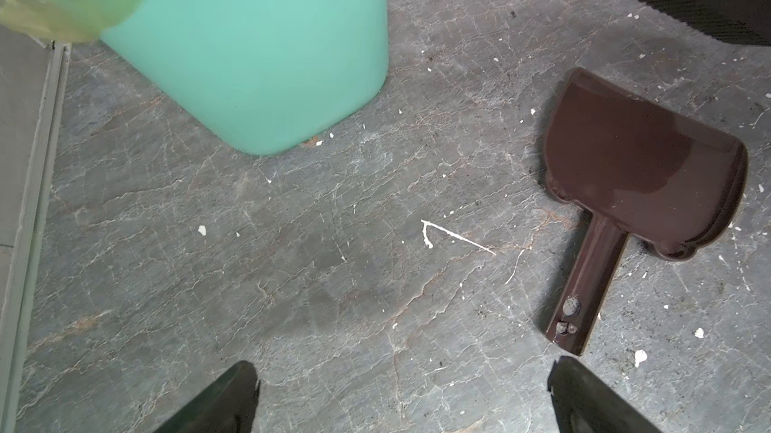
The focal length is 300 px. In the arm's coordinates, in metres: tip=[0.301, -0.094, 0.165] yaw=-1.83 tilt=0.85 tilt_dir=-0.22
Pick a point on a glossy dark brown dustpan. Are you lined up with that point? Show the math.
Glossy dark brown dustpan: pixel (639, 164)
Where the gripper would land, going straight down: (410, 358)
Error right in the image ≈ 0.217 m
Error up in the image ≈ 0.152 m
Image right, in the arm's axes = (cos(yaw), sin(yaw)) = (cos(-1.83), sin(-1.83)) = (-0.256, -0.967)
Image up, in the arm's axes = (-sin(yaw), cos(yaw)) = (0.967, -0.256)
Move = error right * image right + error up * image up = 0.217 * (-0.256, -0.967) + 0.152 * (0.967, -0.256) = (0.091, -0.249) m
Goal = tip + move = (0.301, -0.094) + (0.091, -0.249) = (0.392, -0.343) m
Length of the move = sqrt(0.091^2 + (-0.249)^2) = 0.265 m
Lined up (within 0.02 m)? 0.265 >= 0.02, so no
